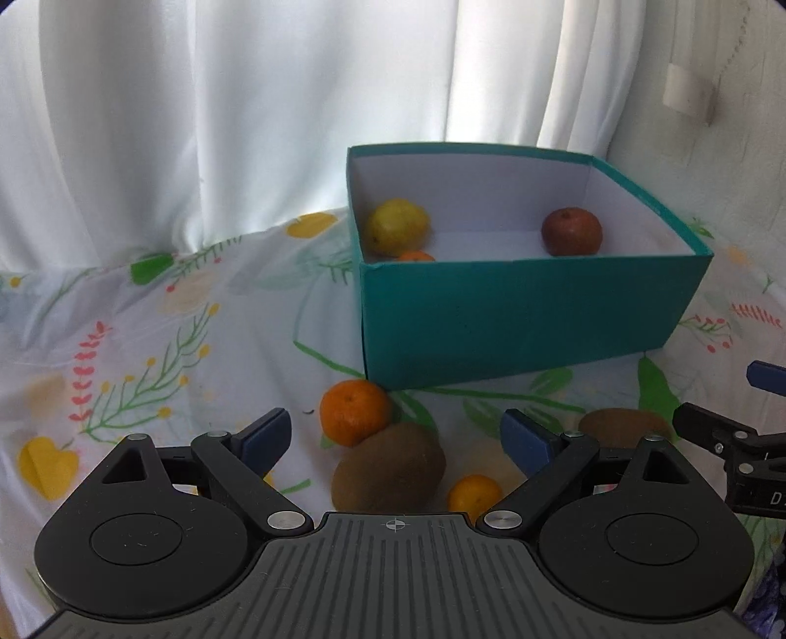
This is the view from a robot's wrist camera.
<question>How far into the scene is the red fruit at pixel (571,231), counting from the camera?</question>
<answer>about 0.336 m</answer>
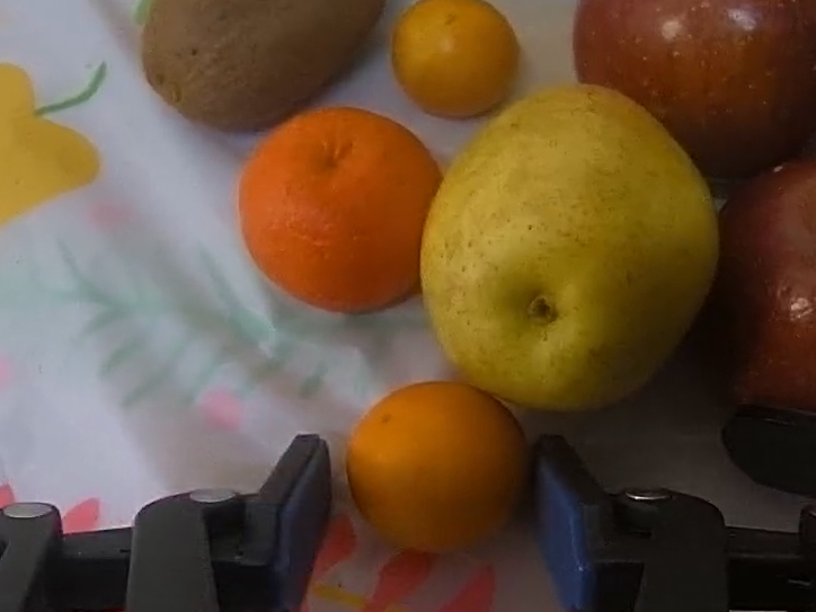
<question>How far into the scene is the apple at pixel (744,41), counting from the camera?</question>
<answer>about 0.152 m</answer>
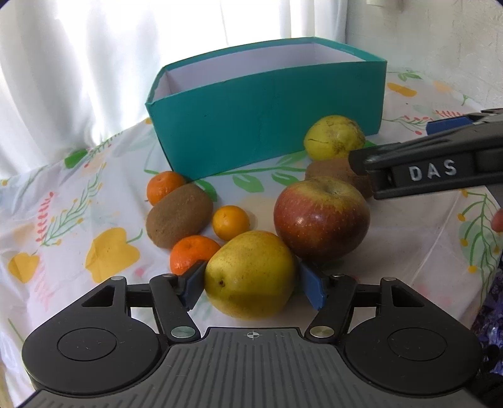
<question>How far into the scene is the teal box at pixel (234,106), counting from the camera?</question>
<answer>about 0.217 m</answer>
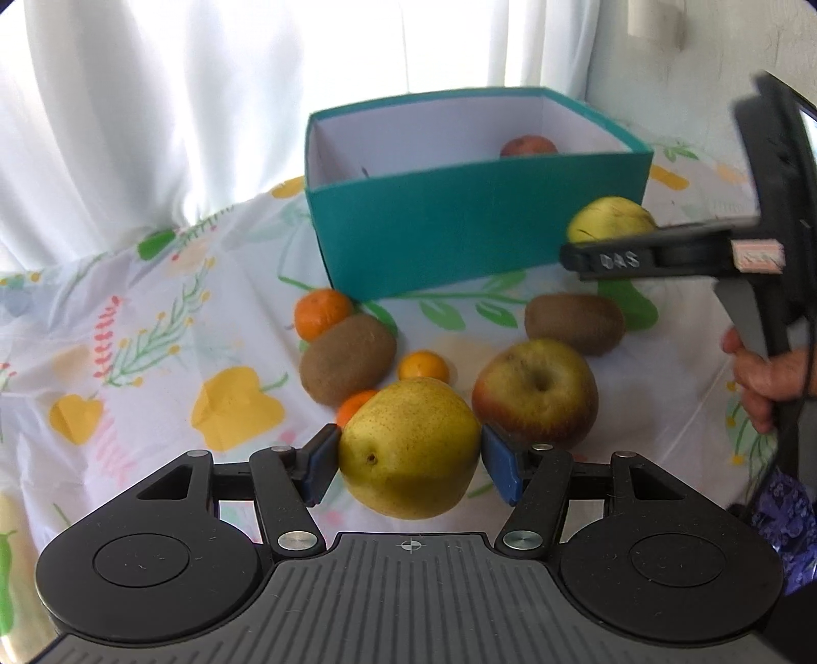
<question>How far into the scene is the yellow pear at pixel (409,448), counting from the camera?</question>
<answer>about 0.117 m</answer>
